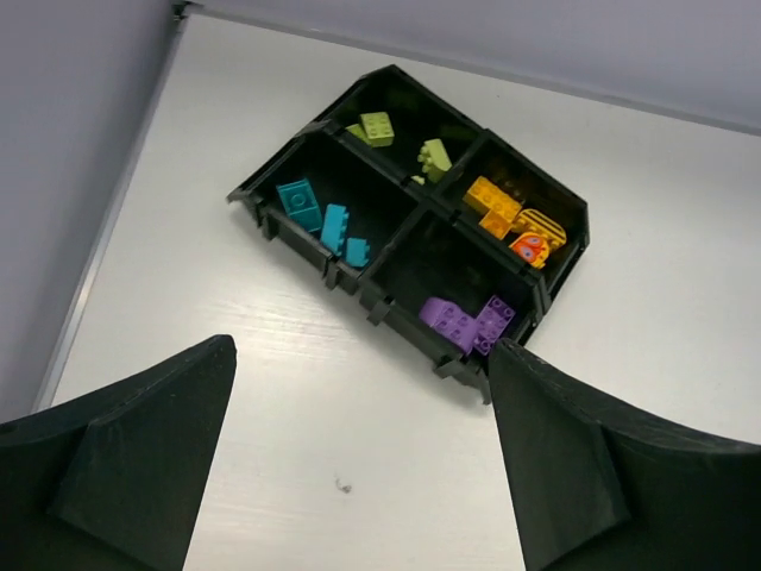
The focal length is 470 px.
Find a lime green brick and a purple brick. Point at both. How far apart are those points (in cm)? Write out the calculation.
Lime green brick: pixel (376, 124), depth ~ 57.2 cm
Purple brick: pixel (497, 314), depth ~ 50.7 cm
Difference across the image ~ 26.6 cm
Depth difference = 57.2 - 50.7 = 6.5 cm
Straight-line distance = sqrt(difference across the image**2 + depth difference**2) = sqrt(26.6**2 + 6.5**2) = 27.4 cm
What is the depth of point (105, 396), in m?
0.09
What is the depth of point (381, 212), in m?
0.54
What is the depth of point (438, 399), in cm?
48.8
